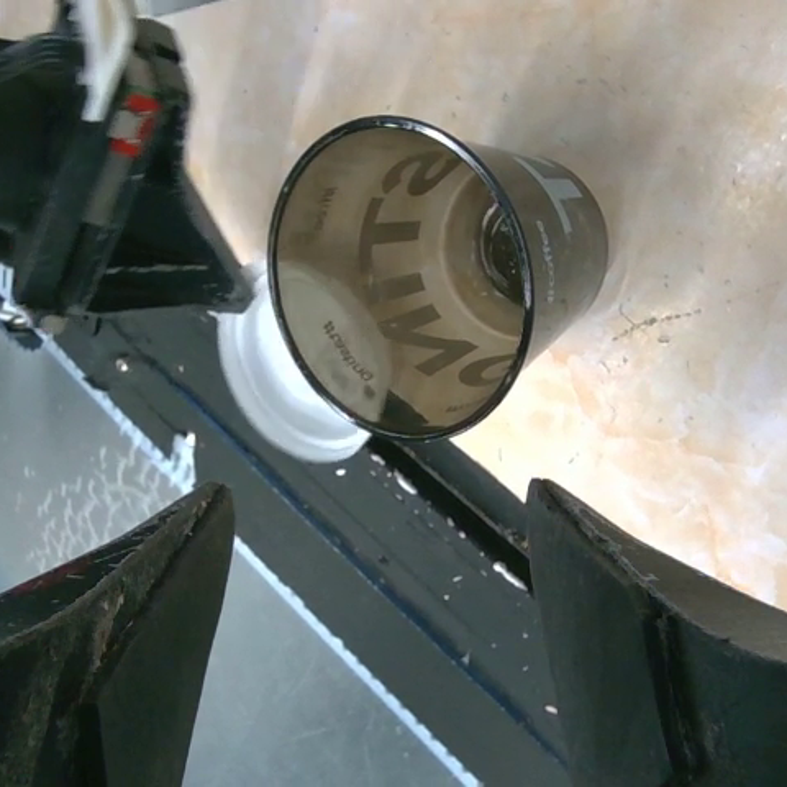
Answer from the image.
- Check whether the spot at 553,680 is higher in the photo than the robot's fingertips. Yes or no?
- No.
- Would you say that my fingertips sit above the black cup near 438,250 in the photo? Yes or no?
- No.
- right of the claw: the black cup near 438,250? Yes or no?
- yes
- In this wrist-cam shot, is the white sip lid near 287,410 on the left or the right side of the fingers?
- Left, I think.
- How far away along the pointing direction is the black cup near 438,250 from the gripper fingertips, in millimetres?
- About 130 millimetres, forward only.
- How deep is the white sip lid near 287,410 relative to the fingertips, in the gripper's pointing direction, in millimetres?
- 138 millimetres more.
